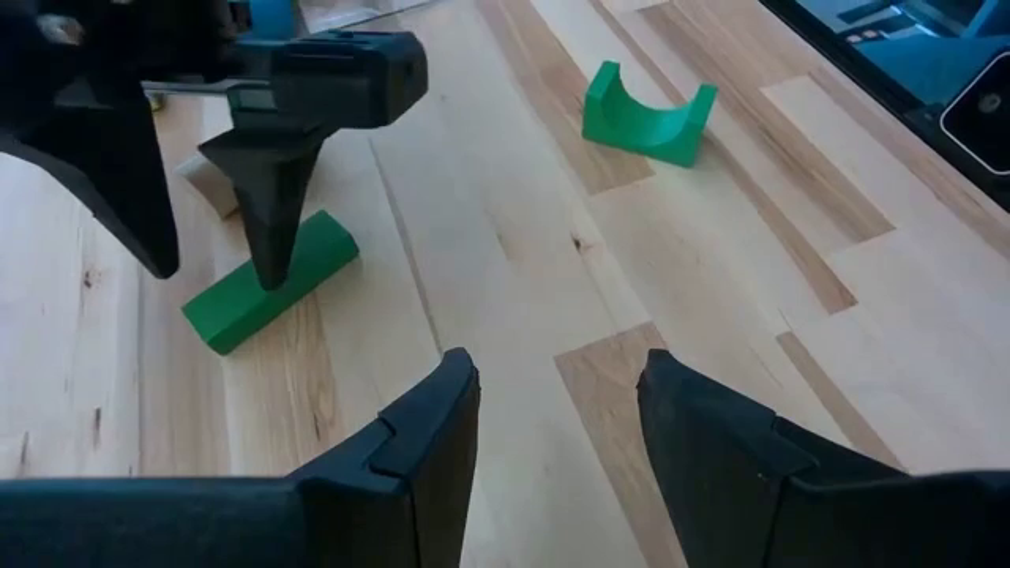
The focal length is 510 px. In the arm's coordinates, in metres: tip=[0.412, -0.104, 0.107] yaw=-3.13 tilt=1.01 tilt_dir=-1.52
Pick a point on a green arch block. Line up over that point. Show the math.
Green arch block: pixel (646, 114)
Where the gripper would land: (558, 499)
Gap right in the image ≈ 0.059 m
Gap up in the image ≈ 0.187 m
Image right, in the arm's axes = (cos(yaw), sin(yaw)) = (cos(-3.13), sin(-3.13)) = (-1.000, -0.012)
Image up, in the arm's axes = (-sin(yaw), cos(yaw)) = (0.012, -1.000)
Move = gap right × image right + gap up × image up = 0.059 × (-1.000, -0.012) + 0.187 × (0.012, -1.000) = (-0.057, -0.188) m
New position = tip + move = (0.412, -0.104) + (-0.057, -0.188) = (0.355, -0.292) m
Length of the move = √((-0.057)² + (-0.188)²) = 0.196 m
Lined up already (within 0.02 m)? 0.196 ≥ 0.02, so no
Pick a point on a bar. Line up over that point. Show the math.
Bar: pixel (232, 311)
Where the gripper would land: (558, 499)
Gap right in the image ≈ -0.131 m
Gap up in the image ≈ 0.072 m
Image right, in the arm's axes = (cos(yaw), sin(yaw)) = (cos(-3.13), sin(-3.13)) = (-1.000, -0.012)
Image up, in the arm's axes = (-sin(yaw), cos(yaw)) = (0.012, -1.000)
Move = gap right × image right + gap up × image up = -0.131 × (-1.000, -0.012) + 0.072 × (0.012, -1.000) = (0.132, -0.070) m
New position = tip + move = (0.412, -0.104) + (0.132, -0.070) = (0.544, -0.174) m
Length of the move = √(0.132² + (-0.070)²) = 0.149 m
Lined up already (within 0.02 m)? 0.149 ≥ 0.02, so no
